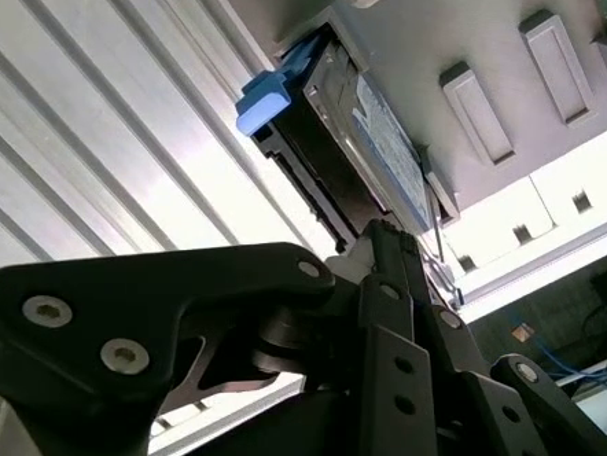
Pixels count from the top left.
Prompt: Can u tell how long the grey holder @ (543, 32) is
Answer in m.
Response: It measures roughly 0.060 metres.

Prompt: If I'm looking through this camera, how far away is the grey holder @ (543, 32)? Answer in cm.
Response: Close to 26.9 centimetres.

